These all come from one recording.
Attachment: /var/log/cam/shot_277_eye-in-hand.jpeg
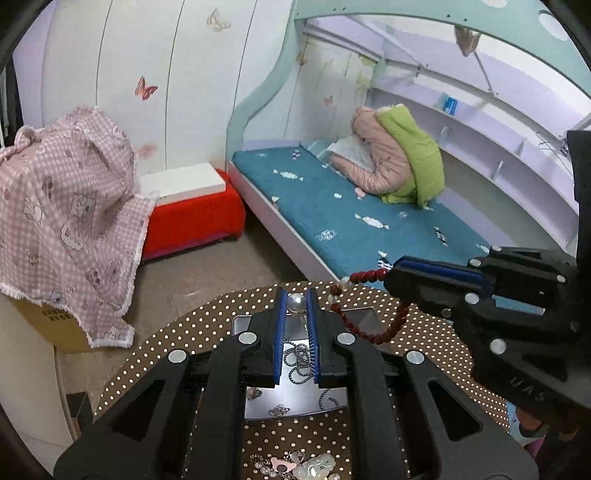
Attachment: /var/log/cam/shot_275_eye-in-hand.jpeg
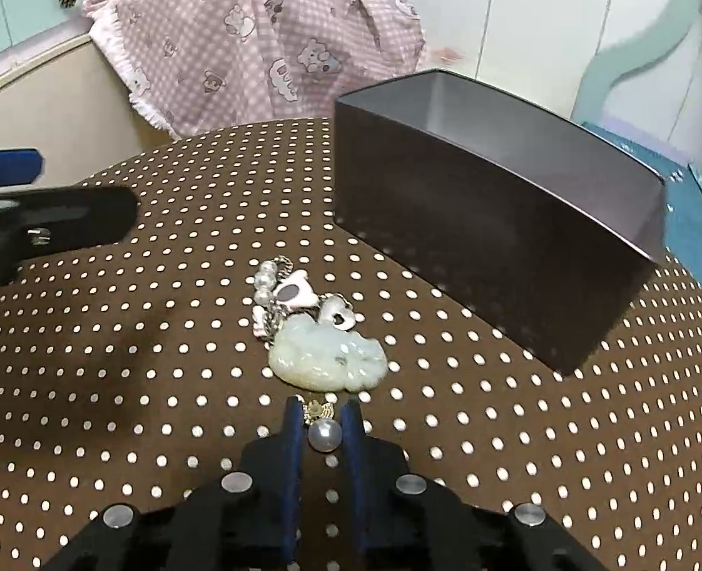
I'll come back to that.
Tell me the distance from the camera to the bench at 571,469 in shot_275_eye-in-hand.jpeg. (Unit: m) 0.118 metres
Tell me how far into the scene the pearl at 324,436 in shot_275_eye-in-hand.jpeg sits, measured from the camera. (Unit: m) 0.121 metres
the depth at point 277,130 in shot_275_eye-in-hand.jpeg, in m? 0.282 metres
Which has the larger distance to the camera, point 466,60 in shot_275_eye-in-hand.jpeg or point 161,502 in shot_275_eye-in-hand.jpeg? point 466,60 in shot_275_eye-in-hand.jpeg
